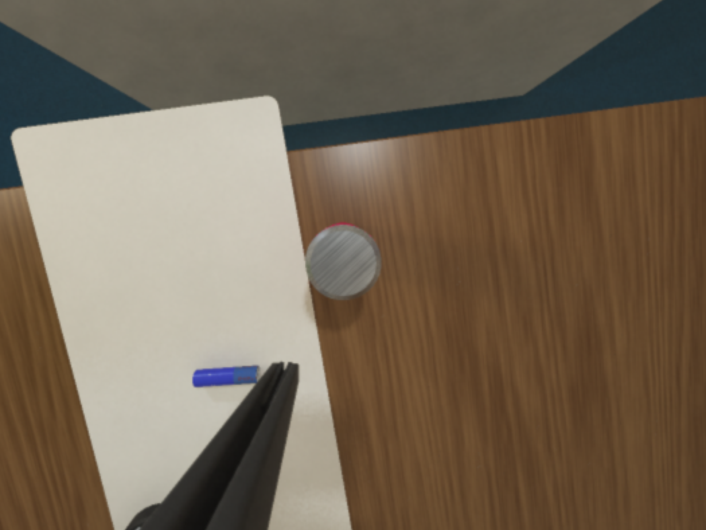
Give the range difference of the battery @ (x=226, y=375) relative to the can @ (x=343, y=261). The battery @ (x=226, y=375) is 12.9 cm farther back.
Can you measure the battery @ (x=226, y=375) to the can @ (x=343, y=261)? roughly 21.4 cm
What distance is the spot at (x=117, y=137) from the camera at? About 34.3 cm from the camera.
